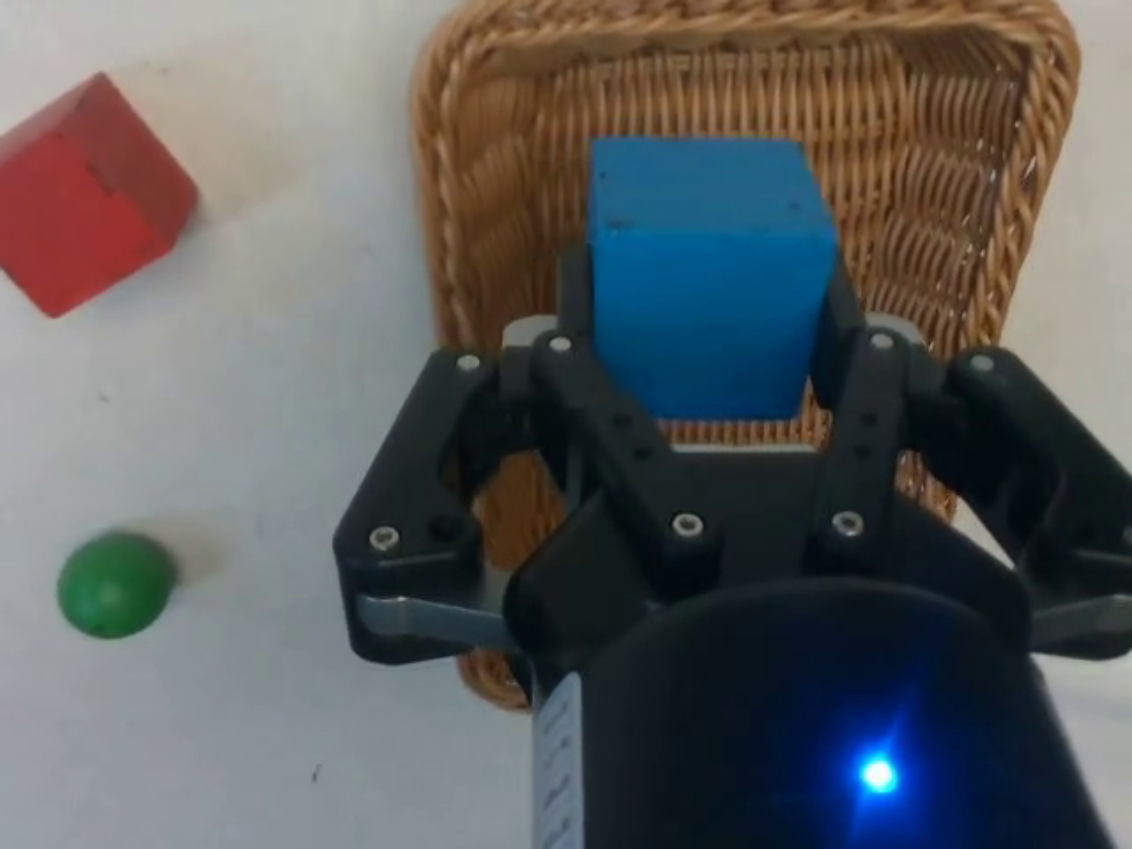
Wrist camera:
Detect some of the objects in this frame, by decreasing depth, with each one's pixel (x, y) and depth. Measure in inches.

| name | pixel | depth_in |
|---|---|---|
| green ball | [115, 584] | 17.3 |
| brown wicker basket | [933, 131] | 14.1 |
| red cube | [91, 197] | 12.9 |

